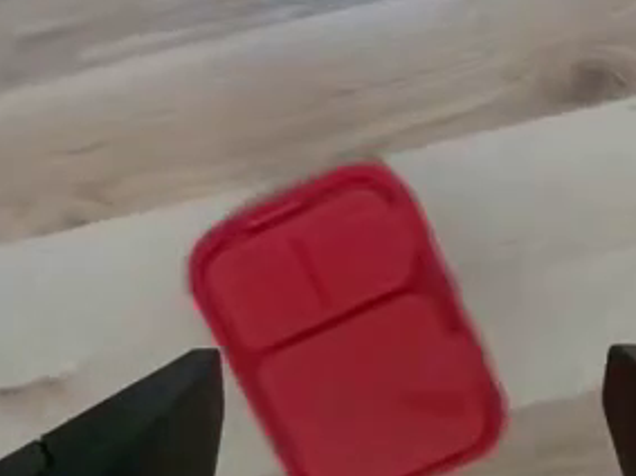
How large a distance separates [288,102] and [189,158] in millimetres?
34

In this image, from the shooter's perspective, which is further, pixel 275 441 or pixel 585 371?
pixel 585 371

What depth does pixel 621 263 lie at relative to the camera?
219mm

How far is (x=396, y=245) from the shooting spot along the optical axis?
139 millimetres

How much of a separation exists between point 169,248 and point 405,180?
0.074m

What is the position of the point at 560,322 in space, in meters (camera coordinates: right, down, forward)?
(0.076, 0.026, 0.223)

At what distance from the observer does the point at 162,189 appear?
22.2cm

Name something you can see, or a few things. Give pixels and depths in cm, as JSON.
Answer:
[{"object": "red rectangular container", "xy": [349, 335], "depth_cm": 14.3}]

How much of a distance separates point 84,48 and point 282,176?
0.068 m

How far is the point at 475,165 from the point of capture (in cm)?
21.7

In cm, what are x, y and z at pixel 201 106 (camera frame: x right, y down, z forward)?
(-3.4, -3.9, 21.7)

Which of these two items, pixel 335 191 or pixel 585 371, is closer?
pixel 335 191

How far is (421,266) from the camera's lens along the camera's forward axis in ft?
0.462

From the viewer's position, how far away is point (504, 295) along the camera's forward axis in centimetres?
22.2

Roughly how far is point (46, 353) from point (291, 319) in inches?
4.73

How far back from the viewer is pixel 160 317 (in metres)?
0.228

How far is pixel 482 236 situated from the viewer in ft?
0.721
